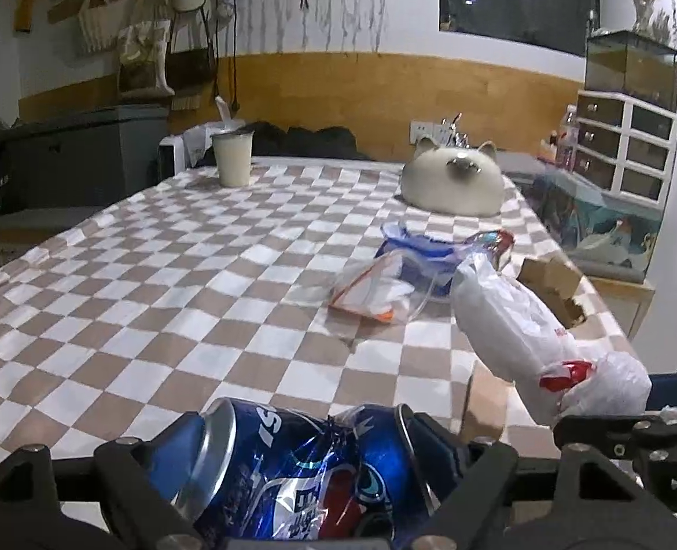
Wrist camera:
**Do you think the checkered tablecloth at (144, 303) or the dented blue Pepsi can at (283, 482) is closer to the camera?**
the dented blue Pepsi can

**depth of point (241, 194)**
~75.5 cm

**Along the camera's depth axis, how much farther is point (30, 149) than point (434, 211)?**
~77.0 cm

